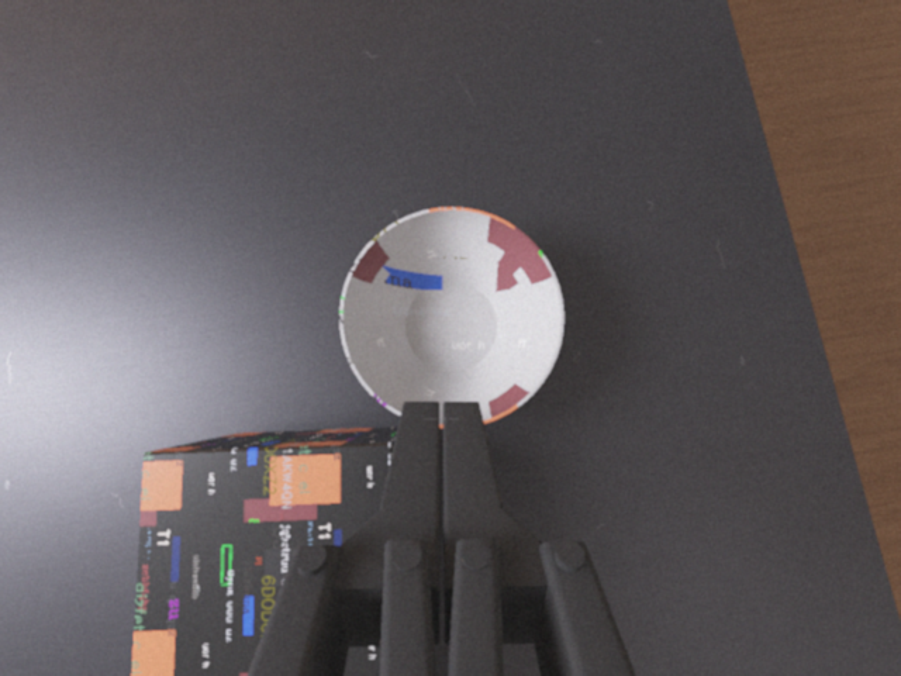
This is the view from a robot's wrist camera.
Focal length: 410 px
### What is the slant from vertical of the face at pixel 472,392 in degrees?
42°

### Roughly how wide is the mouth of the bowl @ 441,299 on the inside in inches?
3.5 inches

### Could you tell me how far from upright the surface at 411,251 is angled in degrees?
38°

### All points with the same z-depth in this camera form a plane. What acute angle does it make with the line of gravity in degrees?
83°

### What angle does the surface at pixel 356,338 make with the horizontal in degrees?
63°

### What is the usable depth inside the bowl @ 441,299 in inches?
1.2 inches

